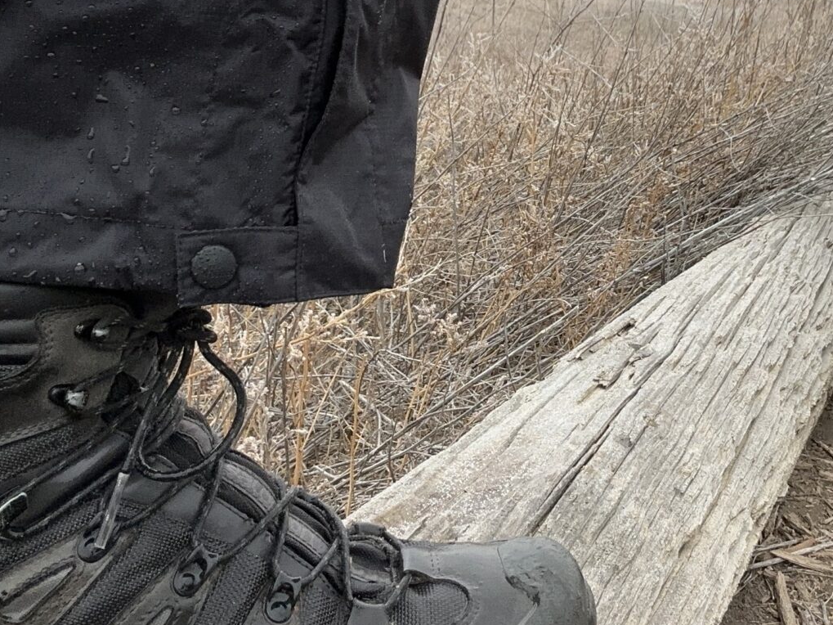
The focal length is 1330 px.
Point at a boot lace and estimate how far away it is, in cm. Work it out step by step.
Location: (215, 470)
Endpoints: (90, 332), (349, 600)
Size in pixels = sqrt((349 - 90)^2 + (600 - 332)^2) = 373 px
Real size ≈ 14.8 cm
Distance from the camera = focal length * real size / size in pixels = 1330 * 14.8 / 373 = 52.8 cm
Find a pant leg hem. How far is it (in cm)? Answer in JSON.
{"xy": [91, 253], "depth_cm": 44.2}
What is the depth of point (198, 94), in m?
0.440
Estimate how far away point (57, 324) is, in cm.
46.4
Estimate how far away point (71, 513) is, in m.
0.499
